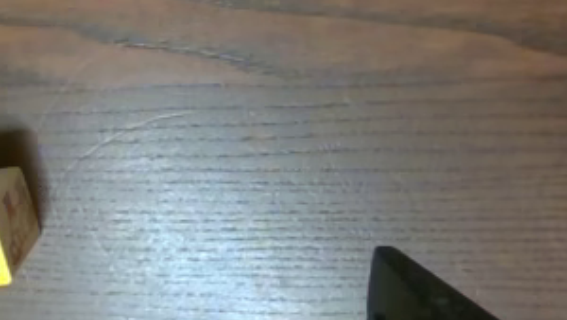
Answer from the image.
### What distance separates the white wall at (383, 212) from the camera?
can't see any white wall

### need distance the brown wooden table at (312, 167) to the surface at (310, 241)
2.8 cm

